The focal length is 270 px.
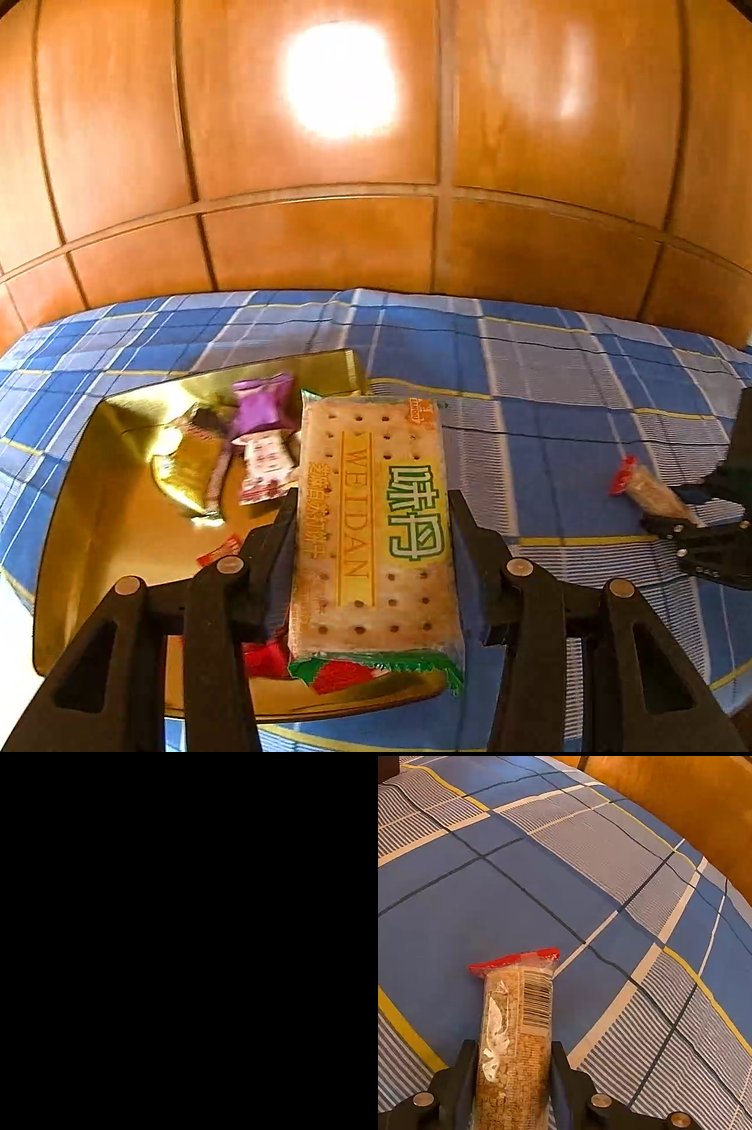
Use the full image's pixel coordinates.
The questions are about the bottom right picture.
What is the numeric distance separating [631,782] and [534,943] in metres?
0.336

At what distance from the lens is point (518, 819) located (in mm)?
218

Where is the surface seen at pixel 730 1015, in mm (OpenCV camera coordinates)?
(139, 52, 187)

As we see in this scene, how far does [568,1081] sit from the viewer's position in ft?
0.277

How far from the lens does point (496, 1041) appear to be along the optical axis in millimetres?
94

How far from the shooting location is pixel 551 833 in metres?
0.220

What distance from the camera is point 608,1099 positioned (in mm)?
76

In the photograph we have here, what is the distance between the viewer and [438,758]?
0.820 ft

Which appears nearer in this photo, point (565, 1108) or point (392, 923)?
point (565, 1108)

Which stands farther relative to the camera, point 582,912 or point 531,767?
point 531,767

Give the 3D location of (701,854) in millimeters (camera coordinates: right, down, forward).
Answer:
(189, -122, 323)

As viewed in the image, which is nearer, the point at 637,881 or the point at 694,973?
the point at 694,973

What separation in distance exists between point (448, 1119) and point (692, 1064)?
15.1cm

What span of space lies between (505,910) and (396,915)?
0.065 metres

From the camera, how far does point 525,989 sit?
107mm

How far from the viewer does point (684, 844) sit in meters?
0.320

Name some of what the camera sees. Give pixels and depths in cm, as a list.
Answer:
- blue plaid cloth (439,898): 14.7 cm

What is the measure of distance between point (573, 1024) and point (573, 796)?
0.254 metres
